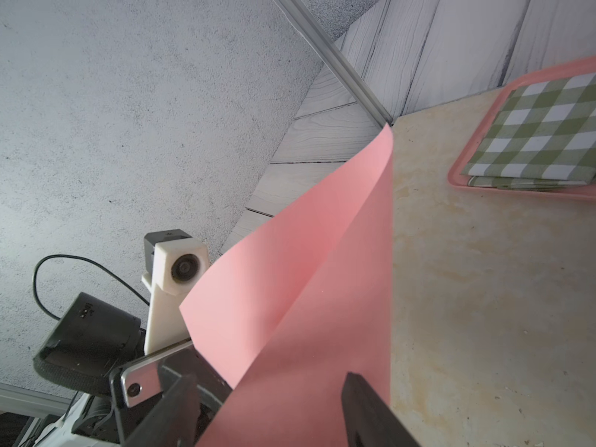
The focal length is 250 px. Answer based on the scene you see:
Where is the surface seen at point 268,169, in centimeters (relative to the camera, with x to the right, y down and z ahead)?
(-8.0, -12.9, 64.9)

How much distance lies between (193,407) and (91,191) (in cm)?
55.0

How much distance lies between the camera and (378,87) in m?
0.710

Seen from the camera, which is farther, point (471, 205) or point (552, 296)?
point (471, 205)

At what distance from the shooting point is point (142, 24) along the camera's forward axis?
47.4cm

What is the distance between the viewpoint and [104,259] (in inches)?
19.29

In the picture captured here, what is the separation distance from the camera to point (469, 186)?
0.450 m

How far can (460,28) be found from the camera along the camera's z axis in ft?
1.712

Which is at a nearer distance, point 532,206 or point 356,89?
point 532,206

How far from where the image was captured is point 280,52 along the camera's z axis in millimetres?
622

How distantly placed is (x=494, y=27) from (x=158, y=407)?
67.8cm

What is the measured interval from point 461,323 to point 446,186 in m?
0.238

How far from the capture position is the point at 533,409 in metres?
0.275

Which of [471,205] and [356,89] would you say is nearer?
[471,205]

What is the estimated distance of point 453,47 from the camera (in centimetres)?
55.0

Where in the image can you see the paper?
(326, 290)

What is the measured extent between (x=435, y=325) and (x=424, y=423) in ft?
0.394

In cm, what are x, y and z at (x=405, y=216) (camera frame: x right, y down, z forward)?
(21.1, -1.1, 52.8)
